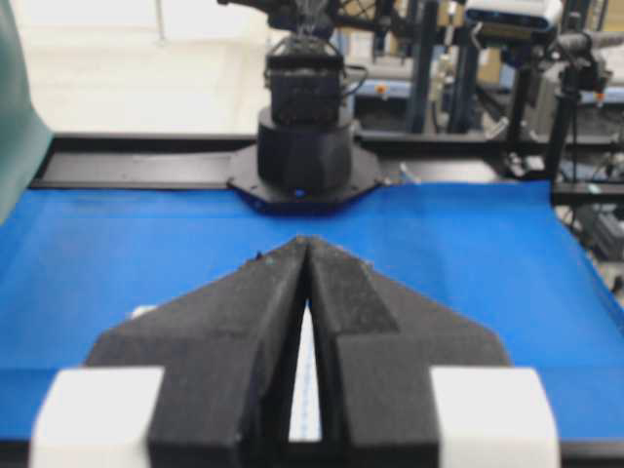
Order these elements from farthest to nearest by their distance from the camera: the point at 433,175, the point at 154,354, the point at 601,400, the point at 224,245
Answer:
1. the point at 433,175
2. the point at 224,245
3. the point at 601,400
4. the point at 154,354

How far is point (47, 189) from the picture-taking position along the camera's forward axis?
2.618 ft

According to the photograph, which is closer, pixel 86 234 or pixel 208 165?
pixel 86 234

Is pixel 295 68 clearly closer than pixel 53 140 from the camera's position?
Yes

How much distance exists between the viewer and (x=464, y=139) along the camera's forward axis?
0.92 meters

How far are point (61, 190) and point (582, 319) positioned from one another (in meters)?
0.78

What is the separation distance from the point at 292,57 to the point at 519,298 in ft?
2.03

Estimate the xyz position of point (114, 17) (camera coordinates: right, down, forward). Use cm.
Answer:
(-134.8, -154.2, 446.9)

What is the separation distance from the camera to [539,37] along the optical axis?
74.4cm

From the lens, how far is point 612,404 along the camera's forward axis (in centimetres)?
8.8

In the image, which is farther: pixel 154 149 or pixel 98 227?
pixel 154 149

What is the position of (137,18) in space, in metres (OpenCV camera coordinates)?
(-1.179, -1.535, 4.472)

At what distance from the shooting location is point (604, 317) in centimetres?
10.0

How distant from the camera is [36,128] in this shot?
0.76 m

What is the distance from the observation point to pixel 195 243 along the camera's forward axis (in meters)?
0.69

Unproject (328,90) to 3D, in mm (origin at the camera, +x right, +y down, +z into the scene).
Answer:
(31, -160, 707)

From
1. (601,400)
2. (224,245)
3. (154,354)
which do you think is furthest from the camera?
(224,245)

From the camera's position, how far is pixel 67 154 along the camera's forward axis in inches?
35.12

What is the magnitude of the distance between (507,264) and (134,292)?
23.23 inches

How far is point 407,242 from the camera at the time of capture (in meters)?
0.70

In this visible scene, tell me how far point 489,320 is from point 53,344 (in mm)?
78

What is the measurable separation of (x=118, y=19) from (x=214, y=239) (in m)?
4.25

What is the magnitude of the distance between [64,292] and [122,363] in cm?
5.7
